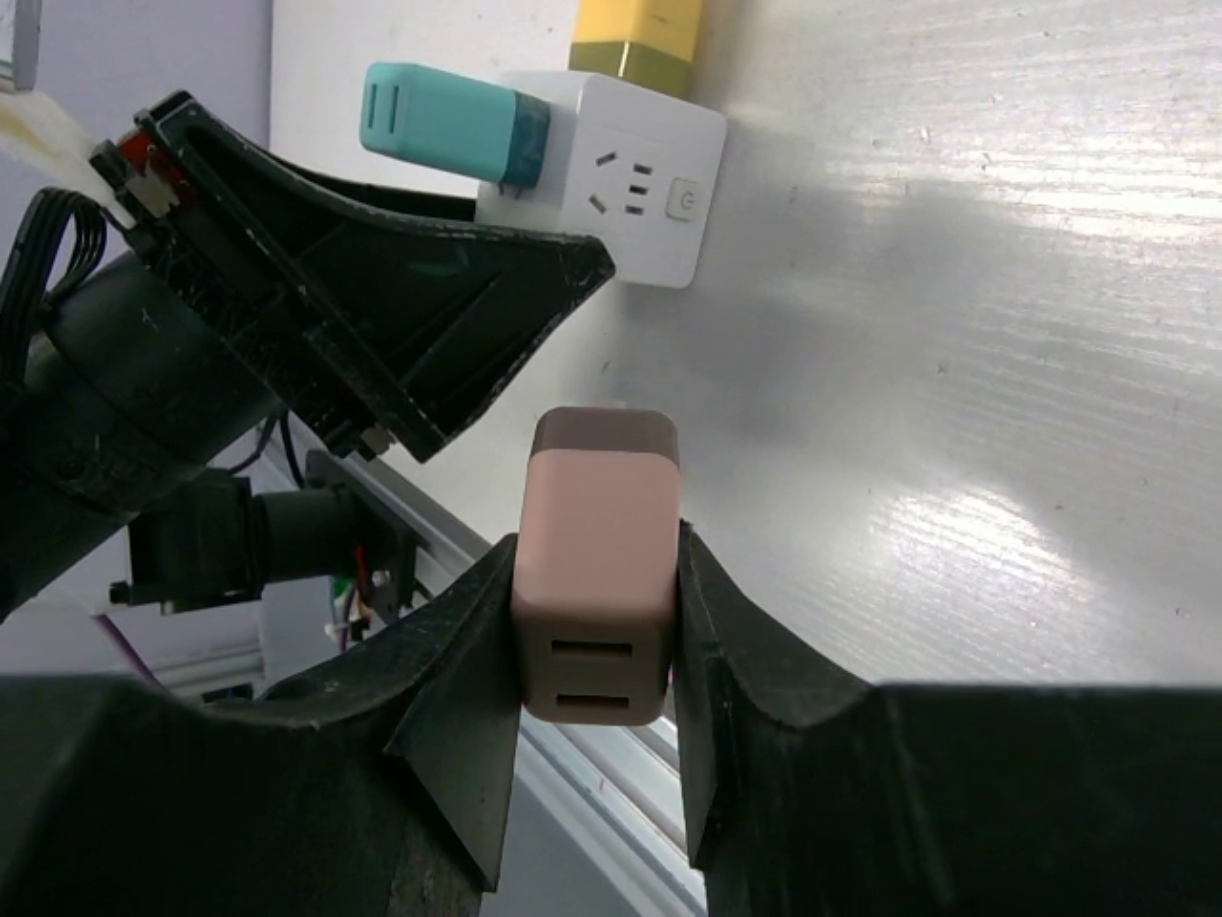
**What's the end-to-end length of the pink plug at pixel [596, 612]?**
About 0.055 m.

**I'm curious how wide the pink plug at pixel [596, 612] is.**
About 0.025 m.

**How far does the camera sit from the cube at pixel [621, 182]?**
About 0.233 m.

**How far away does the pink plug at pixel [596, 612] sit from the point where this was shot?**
About 0.114 m.

